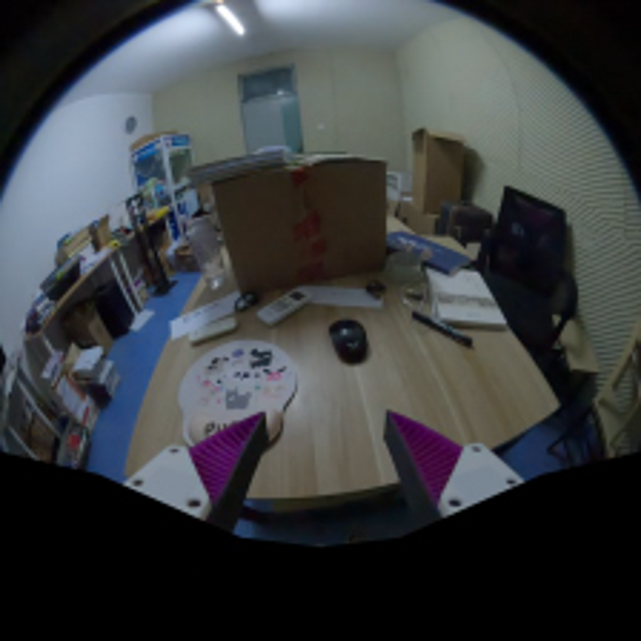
Operator: Distance of the large cardboard box at (299, 216) from the lens? Answer in a sentence.
Robot: From the lens, the large cardboard box at (299, 216) is about 55.3 centimetres away.
Operator: Is it the wooden table at (330, 416) or the black mouse at (347, 339) that's farther from the camera? Answer in a sentence.
Robot: Comparing how far the wooden table at (330, 416) and the black mouse at (347, 339) are from the camera, the farther is the black mouse.
Operator: Give an estimate of the distance between the round patterned mouse mat at (244, 376) and the large cardboard box at (299, 216). Answer in a sentence.
Robot: distance from the round patterned mouse mat at (244, 376) to the large cardboard box at (299, 216) is roughly 37.7 centimetres
Operator: Is the round patterned mouse mat at (244, 376) set back farther from the camera than the keyboard at (341, 293)? Answer yes or no.
Robot: No.
